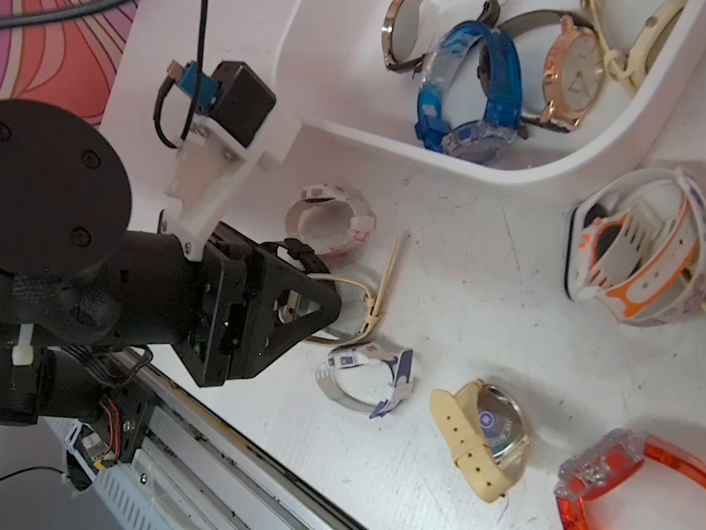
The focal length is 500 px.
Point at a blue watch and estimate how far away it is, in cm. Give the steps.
Pixel: (473, 141)
Edges: (419, 88), (522, 95)
Size in pixels = sqrt((522 - 419)^2 + (95 - 88)^2) = 103 px
Actual size: about 6.3 cm
Depth = focal length * actual size / size in pixels = 500 * 6.3 / 103 = 30.6 cm
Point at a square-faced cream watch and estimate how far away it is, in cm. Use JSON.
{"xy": [626, 65], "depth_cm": 24.8}
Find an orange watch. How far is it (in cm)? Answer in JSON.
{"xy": [611, 461], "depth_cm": 20.4}
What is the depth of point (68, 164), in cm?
16.9
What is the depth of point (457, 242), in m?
0.30
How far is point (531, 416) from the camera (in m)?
0.26
